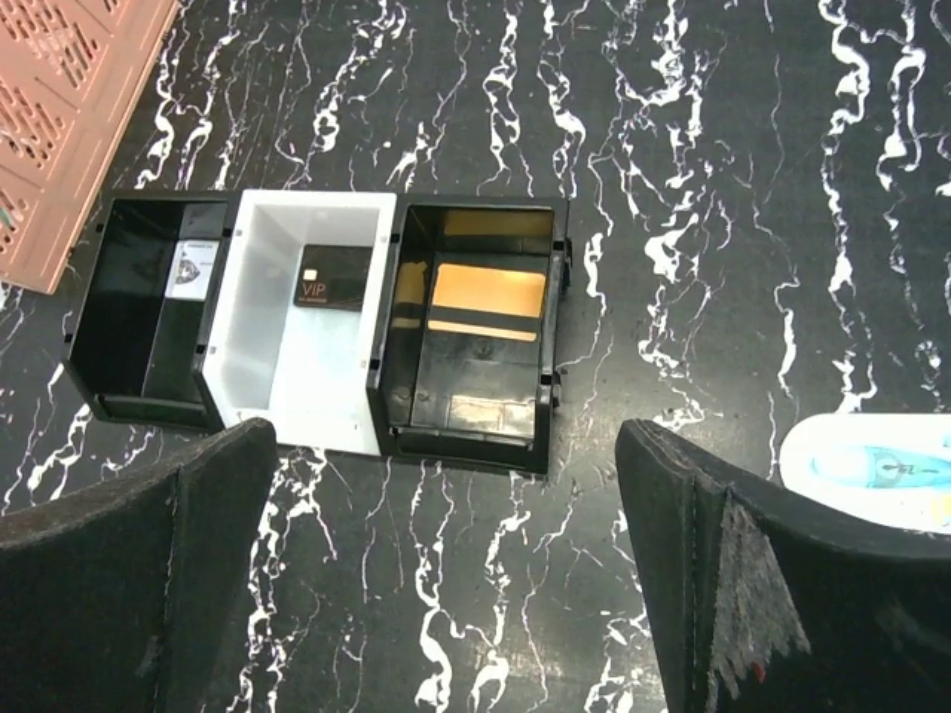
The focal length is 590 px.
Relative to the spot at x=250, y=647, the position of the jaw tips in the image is higher.
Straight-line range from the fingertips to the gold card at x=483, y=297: 314 mm.
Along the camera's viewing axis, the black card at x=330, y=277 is 483 mm out.
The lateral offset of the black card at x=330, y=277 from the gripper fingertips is 108 mm to the left.
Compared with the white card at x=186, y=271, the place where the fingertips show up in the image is lower.
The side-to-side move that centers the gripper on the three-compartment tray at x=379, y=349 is 52 mm to the left.
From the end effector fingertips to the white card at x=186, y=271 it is 446 mm.
